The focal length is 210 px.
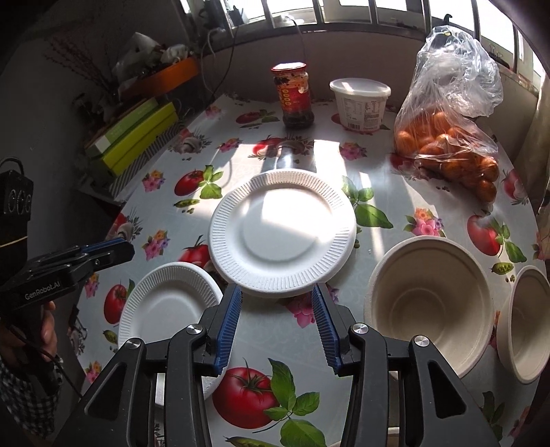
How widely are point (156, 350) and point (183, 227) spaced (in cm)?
26.2

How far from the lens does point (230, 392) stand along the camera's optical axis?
16.2cm

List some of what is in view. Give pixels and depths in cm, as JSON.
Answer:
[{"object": "red-labelled sauce jar", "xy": [294, 96], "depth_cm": 33.4}, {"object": "white lidded tub", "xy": [361, 103], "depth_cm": 29.7}, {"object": "flowered tablecloth", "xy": [309, 344], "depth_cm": 17.8}, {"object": "large white ribbed plate", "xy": [282, 234], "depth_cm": 25.3}, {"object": "smaller white plate", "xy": [168, 306], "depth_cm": 22.9}]

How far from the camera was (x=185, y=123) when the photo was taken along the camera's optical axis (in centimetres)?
59.9

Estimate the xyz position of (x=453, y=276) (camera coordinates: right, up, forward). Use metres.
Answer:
(0.173, -0.042, 0.146)

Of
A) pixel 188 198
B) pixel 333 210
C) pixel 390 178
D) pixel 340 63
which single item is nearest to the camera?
pixel 333 210

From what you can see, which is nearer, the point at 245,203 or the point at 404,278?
the point at 404,278

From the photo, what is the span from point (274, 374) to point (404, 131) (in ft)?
1.255

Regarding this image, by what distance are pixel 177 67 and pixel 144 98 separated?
0.142m

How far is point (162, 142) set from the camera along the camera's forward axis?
531 mm

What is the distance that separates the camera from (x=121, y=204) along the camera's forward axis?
1.395ft

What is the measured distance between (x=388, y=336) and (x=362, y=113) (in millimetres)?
355

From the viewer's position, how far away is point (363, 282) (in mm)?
200

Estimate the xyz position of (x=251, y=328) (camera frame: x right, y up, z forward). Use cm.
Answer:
(-2.4, -9.7, 19.9)

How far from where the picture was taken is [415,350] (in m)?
0.059

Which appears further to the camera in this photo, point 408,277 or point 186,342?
point 408,277

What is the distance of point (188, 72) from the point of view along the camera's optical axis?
493 mm

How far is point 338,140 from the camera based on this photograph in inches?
13.68
